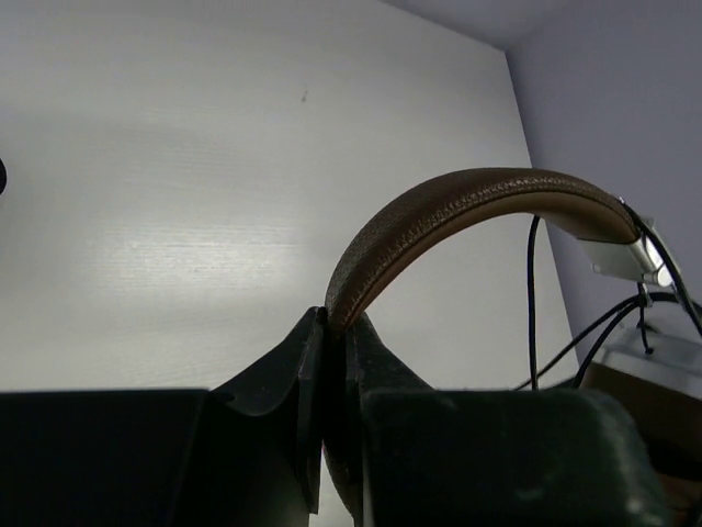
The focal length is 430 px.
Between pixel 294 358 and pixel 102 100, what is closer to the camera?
pixel 294 358

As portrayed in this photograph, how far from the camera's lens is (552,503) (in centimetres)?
2.9

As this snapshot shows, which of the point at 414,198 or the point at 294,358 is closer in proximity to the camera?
the point at 294,358

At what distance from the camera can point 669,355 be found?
0.18 meters

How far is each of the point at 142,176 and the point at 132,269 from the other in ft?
0.28

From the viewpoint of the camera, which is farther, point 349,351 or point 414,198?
point 414,198

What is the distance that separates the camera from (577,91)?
707 mm

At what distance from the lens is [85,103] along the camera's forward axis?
14.60 inches

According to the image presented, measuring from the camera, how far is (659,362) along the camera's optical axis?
0.18 meters

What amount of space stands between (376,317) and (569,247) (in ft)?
1.38

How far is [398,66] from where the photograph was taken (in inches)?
24.32

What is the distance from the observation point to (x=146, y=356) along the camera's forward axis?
355 mm

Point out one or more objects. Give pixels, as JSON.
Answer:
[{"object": "band", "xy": [466, 203]}, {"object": "thin dark cable", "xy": [532, 296]}]

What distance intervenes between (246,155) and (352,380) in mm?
407

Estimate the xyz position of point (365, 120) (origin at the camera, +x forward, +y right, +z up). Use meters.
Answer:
(0.557, 0.015, 0.194)

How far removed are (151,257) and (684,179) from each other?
685 millimetres

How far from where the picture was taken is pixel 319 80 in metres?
0.53

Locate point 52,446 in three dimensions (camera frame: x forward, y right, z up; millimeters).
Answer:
(32, -23, -13)
